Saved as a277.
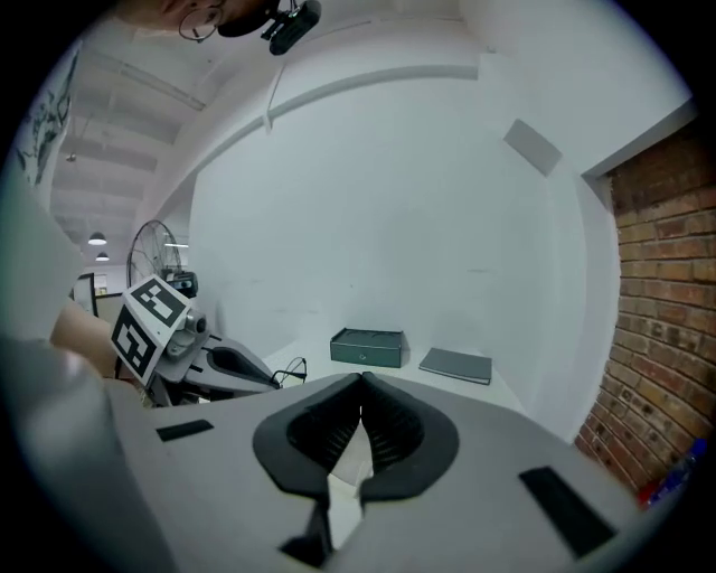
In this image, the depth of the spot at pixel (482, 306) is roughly 573 mm.
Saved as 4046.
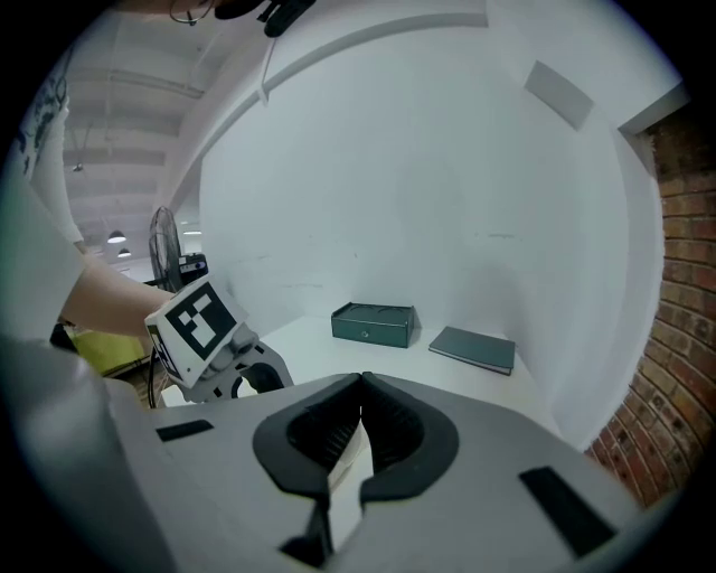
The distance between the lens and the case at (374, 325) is 502 mm.
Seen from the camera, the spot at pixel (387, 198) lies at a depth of 558 mm.
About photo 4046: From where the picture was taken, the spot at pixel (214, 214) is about 1144 mm away.
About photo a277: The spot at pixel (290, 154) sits 810 mm from the camera.
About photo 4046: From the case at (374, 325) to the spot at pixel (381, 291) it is 175 mm.
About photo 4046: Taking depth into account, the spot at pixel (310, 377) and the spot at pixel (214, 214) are 1607 mm apart.
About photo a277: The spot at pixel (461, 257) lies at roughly 590 mm from the camera.
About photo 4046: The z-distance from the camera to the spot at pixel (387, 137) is 504 mm.
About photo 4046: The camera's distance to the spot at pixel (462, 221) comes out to 471 mm.
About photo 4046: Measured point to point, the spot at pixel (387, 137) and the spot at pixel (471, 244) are 495 mm apart.
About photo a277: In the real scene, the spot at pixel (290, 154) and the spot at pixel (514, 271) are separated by 1280 mm, point to point.
